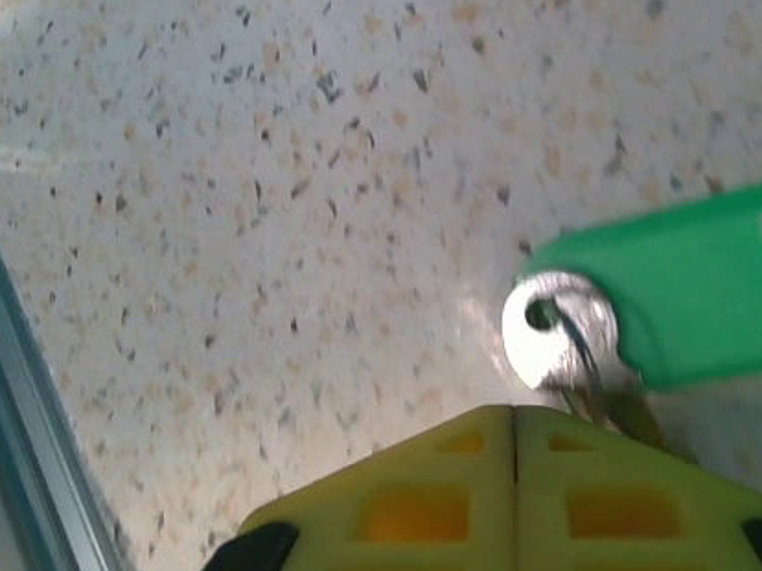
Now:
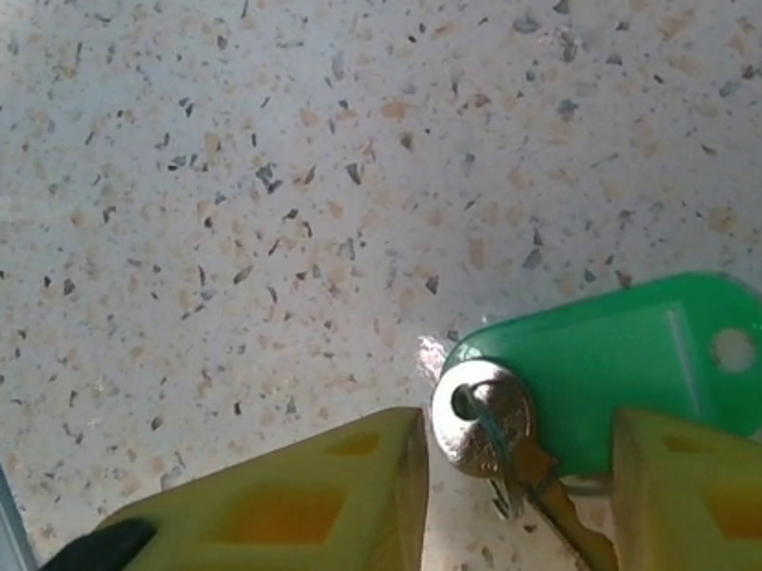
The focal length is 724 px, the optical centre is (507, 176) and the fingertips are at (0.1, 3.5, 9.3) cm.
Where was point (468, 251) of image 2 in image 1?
[543, 159]
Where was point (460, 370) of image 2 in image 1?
[534, 283]
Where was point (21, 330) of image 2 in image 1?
[72, 248]
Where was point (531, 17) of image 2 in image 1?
out of view
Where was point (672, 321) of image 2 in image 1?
out of view
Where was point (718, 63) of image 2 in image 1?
out of view
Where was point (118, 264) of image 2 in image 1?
[171, 179]
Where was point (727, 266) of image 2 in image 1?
out of view
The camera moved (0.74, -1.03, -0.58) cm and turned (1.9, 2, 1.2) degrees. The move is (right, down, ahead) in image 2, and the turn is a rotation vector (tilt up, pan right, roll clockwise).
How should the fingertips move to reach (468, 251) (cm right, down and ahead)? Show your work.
In image 1: (543, 159)
Lens distortion: small
Without the rotation = (543, 159) rotated by (-1.9, -2, -1.2) degrees = (518, 183)
Shift in y = 183 - 251 = -68 px
Pixels from centre = 183 - 176 = 7 px
Depth = (focal length * move down - pixels from centre * move ahead) / shift = (724 * (-1.03) - 7 * (-0.58)) / (-68) = (-745.72 - (-4.06)) / (-68) = -741.66 / (-68) = 10.9 cm
Right of the camera = (x - centre x) * depth / focal length = (468 - 507) * 10.9 / 724 = -0.6 cm
Down from the camera = (y - centre y) * depth / focal length = (251 - 176) * 10.9 / 724 = 1.1 cm
From the fingertips = (right, down, depth) - fingertips = (-0.6, 1.1, 10.9) - (0.1, 3.5, 9.3) = (-0.7, -2.4, 1.6) cm
Between the fingers? no
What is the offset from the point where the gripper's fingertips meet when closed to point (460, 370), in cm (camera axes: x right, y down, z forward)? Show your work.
In image 1: (534, 283)
Lens distortion: small
Without the rotation = (534, 283) rotated by (-1.9, -2, -1.2) degrees = (511, 307)
Shift in y = 307 - 370 = -63 px
Pixels from centre = 307 - 176 = 131 px
Depth = (focal length * move down - pixels from centre * move ahead) / shift = (724 * (-1.03) - 131 * (-0.58)) / (-63) = (-745.72 - (-75.98)) / (-63) = -669.74 / (-63) = 10.6 cm
Right of the camera = (x - centre x) * depth / focal length = (460 - 507) * 10.6 / 724 = -0.7 cm
Down from the camera = (y - centre y) * depth / focal length = (370 - 176) * 10.6 / 724 = 2.8 cm
From the fingertips = (right, down, depth) - fingertips = (-0.7, 2.8, 10.6) - (0.1, 3.5, 9.3) = (-0.8, -0.7, 1.3) cm
Between the fingers? maybe
